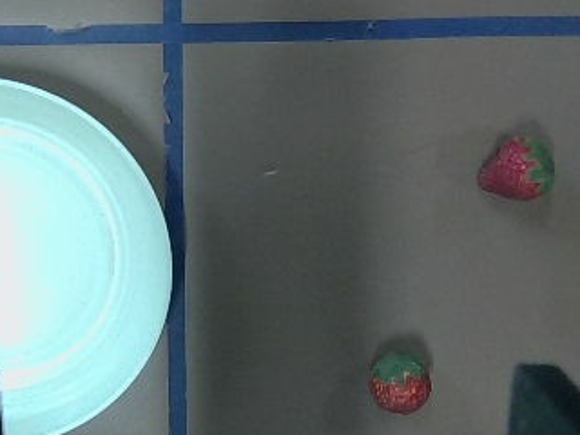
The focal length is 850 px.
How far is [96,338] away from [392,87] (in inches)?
7.99

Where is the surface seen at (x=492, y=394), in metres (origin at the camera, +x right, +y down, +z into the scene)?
(0.112, 0.099, 0.495)

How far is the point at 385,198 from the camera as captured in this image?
18.03 inches

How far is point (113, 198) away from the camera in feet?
1.405

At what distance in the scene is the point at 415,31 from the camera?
1.434ft

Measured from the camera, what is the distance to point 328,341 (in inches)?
18.70

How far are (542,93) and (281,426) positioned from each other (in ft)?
0.751

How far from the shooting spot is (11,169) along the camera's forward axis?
42.2 cm

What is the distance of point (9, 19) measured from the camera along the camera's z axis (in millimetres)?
409

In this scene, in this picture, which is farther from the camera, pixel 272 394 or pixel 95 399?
pixel 272 394

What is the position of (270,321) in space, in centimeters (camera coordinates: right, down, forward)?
(-1.1, 5.7, 46.8)

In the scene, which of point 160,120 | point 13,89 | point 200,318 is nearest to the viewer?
point 13,89

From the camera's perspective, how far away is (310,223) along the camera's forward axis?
45.6 cm

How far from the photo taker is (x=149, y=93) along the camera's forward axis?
427 mm

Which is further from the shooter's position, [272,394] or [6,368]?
[272,394]

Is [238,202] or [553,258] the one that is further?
[553,258]

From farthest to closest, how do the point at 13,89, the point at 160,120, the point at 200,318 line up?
the point at 200,318 > the point at 160,120 > the point at 13,89

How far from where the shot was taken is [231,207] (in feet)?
1.471

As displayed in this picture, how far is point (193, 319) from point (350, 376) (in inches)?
3.69

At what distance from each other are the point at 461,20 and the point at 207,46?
12.9 centimetres

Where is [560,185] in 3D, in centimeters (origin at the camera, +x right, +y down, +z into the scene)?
(14.2, -1.7, 46.8)

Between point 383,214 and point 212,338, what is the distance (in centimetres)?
11.4

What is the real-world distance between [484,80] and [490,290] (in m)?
0.115
